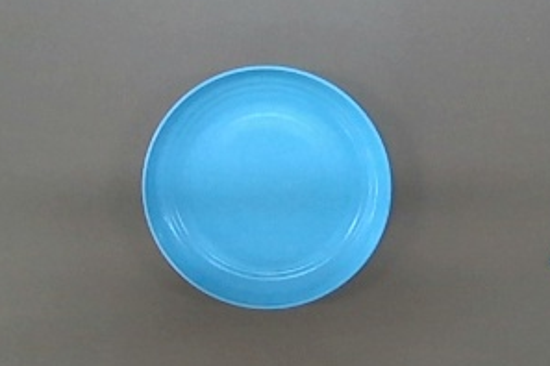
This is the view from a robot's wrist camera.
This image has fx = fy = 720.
How far is the blue plate from where the picture was taken?
[A] 0.343 m
[B] 0.200 m
[C] 1.008 m
[D] 0.588 m
[D] 0.588 m
Not the length, the width: how wide is the blue plate?
[A] 0.309 m
[B] 0.198 m
[B] 0.198 m
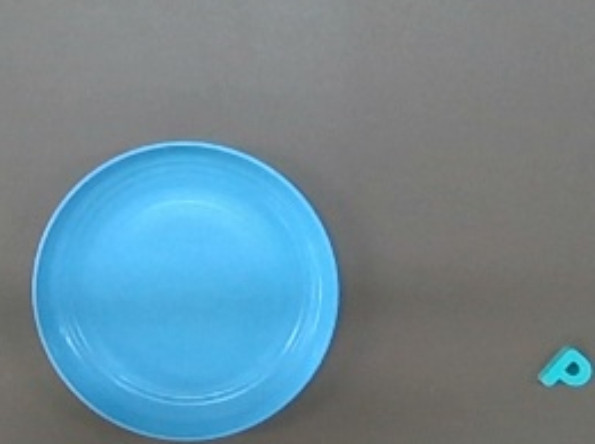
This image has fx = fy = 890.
How far is the blue plate from where the picture was taken?
[A] 0.589 m
[B] 1.916 m
[C] 1.062 m
[A] 0.589 m
